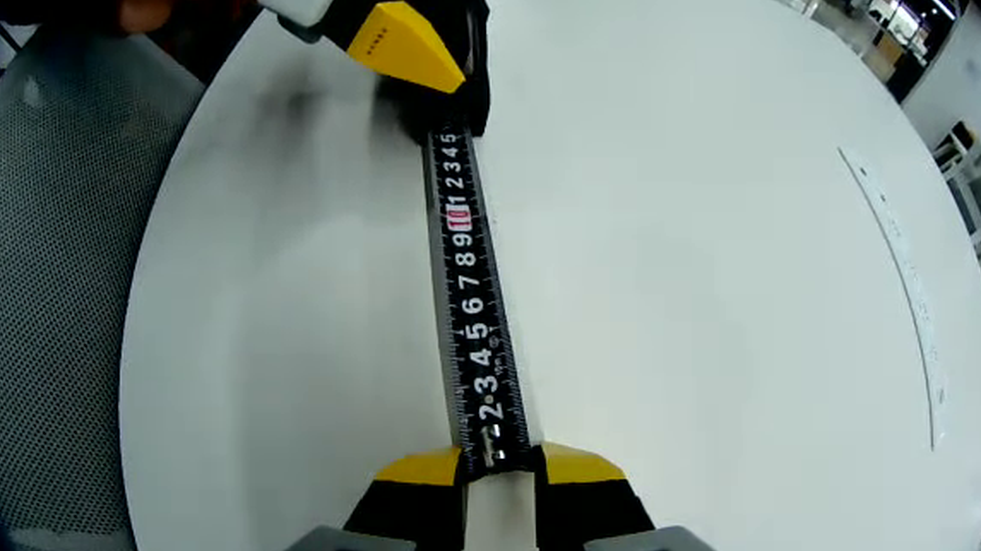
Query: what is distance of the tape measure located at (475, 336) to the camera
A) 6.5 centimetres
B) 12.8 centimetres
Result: B) 12.8 centimetres
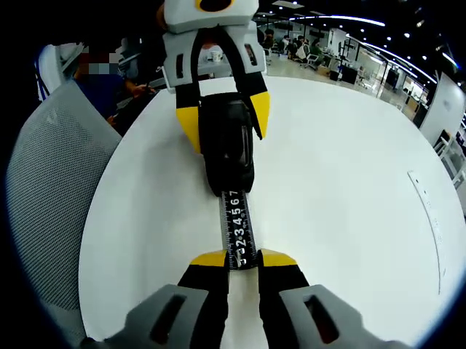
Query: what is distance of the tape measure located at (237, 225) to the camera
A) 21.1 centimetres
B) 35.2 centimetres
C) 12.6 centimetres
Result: C) 12.6 centimetres
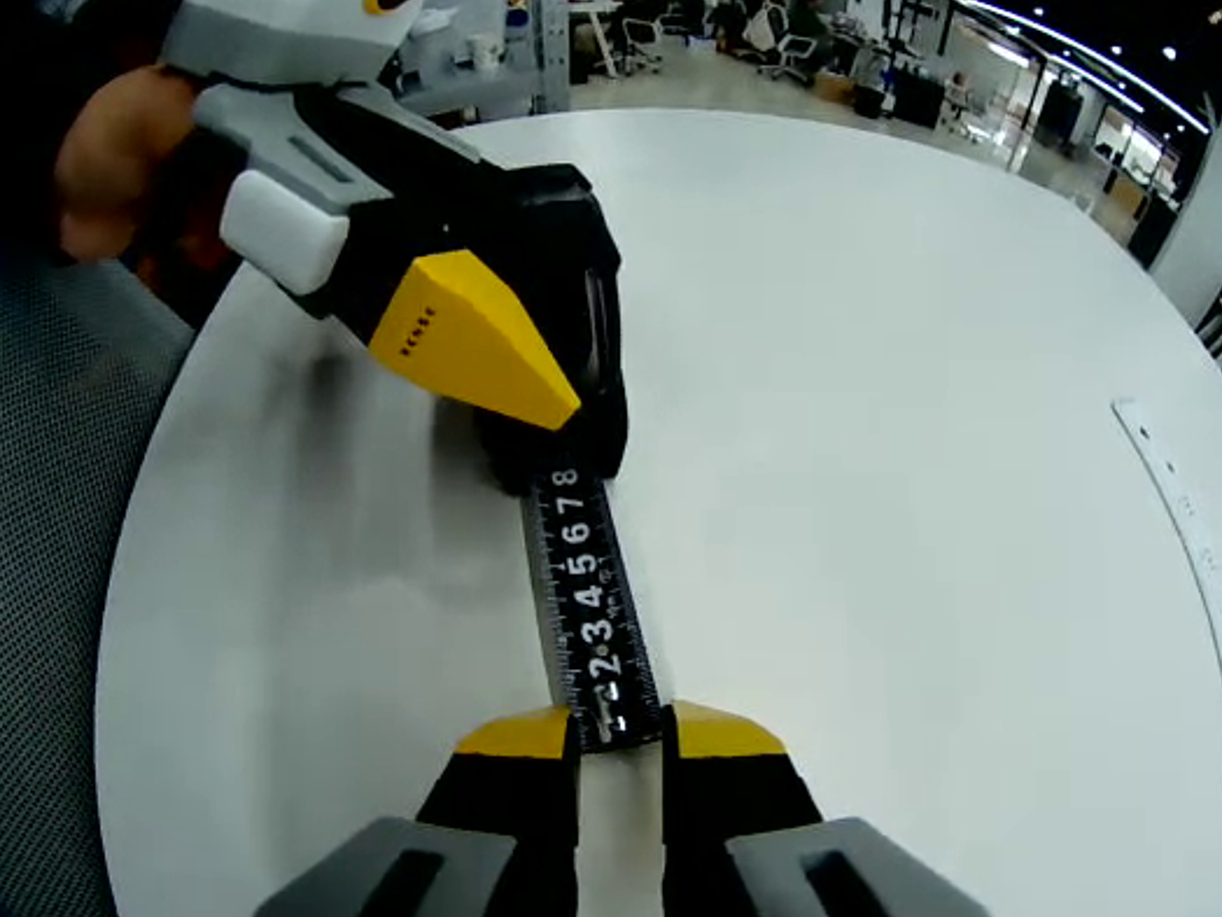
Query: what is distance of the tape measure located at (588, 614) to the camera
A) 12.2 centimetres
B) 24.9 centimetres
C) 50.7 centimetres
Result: A) 12.2 centimetres
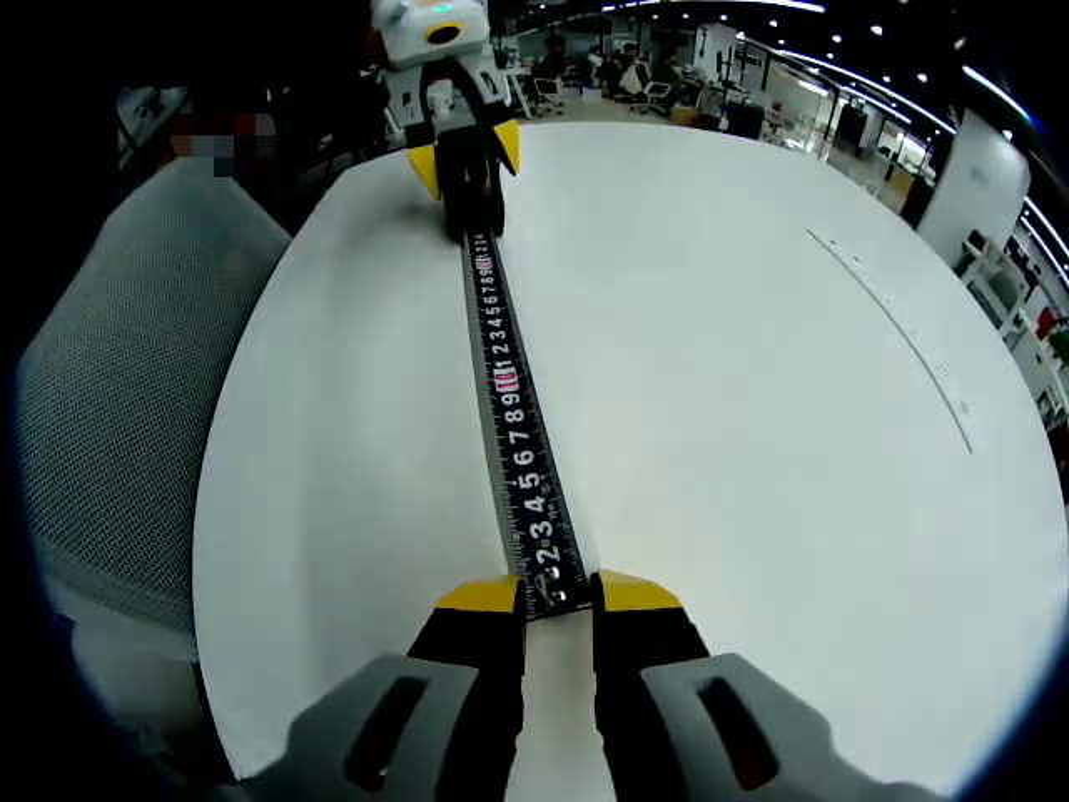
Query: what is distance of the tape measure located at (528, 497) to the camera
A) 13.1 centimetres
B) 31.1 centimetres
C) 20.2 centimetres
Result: A) 13.1 centimetres
